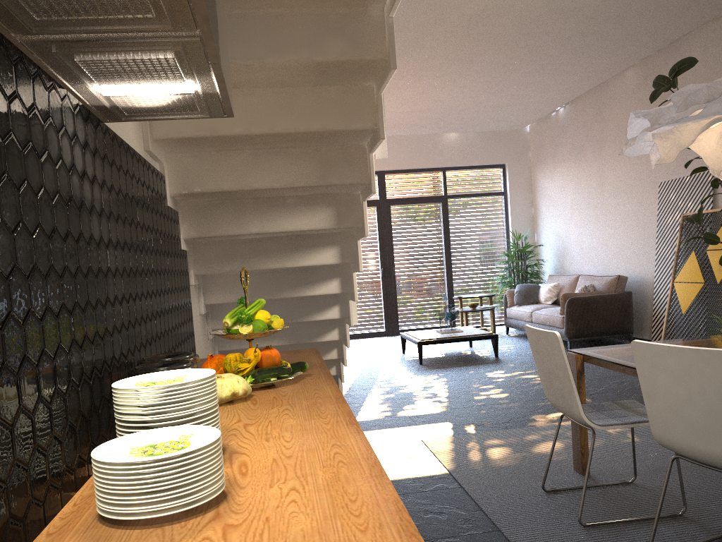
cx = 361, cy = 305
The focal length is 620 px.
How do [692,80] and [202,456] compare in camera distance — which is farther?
[692,80]

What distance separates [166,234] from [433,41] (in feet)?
15.0

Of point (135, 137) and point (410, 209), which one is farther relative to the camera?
point (410, 209)

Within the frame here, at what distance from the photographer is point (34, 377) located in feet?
3.47

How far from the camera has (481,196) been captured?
36.9 ft

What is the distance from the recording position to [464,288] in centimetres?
1134

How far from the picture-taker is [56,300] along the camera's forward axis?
3.90 ft

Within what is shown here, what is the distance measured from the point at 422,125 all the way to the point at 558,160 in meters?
2.30

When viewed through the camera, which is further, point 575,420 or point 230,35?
point 575,420

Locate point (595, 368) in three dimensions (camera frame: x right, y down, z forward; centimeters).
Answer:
(251, 68, 668)

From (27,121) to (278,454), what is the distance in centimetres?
82

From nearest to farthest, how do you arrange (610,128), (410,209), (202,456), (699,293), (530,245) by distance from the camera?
(202,456), (699,293), (610,128), (530,245), (410,209)

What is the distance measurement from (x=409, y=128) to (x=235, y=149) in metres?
7.80

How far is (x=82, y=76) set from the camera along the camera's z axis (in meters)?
1.27

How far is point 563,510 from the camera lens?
308 centimetres

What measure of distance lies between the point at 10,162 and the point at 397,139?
1024cm

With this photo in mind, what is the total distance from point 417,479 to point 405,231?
7804 mm

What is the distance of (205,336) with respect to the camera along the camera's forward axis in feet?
12.1

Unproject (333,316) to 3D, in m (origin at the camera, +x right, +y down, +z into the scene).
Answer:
(-0.18, 0.07, 3.93)

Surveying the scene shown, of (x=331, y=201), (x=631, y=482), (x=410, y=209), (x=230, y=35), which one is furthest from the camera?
(x=410, y=209)

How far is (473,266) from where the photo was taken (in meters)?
11.3

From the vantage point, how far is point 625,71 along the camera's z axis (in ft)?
26.6

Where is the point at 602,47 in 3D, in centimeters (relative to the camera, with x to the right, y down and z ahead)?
(259, -277, 671)
